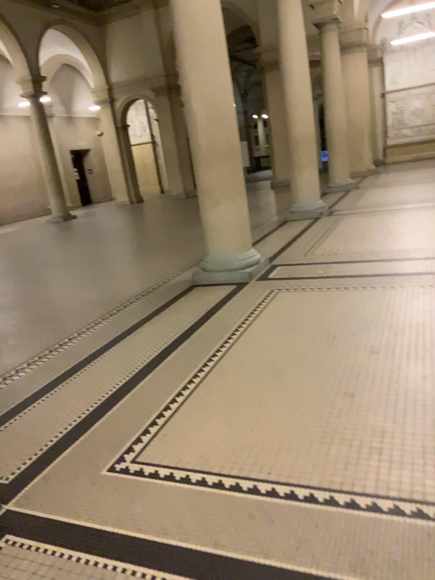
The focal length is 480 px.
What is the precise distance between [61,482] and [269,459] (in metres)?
0.96

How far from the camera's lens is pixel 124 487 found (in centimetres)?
212

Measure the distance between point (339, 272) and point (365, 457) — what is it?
2.98m

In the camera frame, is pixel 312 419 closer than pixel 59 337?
Yes

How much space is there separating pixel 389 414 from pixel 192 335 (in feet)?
5.88

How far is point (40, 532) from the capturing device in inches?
75.8

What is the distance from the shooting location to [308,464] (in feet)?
6.84

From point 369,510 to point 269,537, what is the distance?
1.27ft

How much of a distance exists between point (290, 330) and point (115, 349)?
1.36m

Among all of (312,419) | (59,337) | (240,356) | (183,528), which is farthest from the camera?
(59,337)

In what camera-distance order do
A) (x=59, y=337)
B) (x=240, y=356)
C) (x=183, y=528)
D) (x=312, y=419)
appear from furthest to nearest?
(x=59, y=337)
(x=240, y=356)
(x=312, y=419)
(x=183, y=528)

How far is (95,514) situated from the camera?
198cm

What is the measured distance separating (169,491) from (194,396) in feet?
2.65

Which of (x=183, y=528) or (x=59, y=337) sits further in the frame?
(x=59, y=337)

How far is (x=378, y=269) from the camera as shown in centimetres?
472

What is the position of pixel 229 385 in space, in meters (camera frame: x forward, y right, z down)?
(2.90, 0.07, 0.61)

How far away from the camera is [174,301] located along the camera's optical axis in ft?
15.7

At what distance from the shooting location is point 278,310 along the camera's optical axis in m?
4.05

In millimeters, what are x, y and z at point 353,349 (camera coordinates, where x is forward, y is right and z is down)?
(3146, 895, 426)

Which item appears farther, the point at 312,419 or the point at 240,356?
the point at 240,356

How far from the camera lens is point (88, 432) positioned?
102 inches

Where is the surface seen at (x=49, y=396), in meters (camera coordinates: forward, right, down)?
(3.11, -1.07, 0.73)

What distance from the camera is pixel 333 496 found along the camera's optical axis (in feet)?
6.15
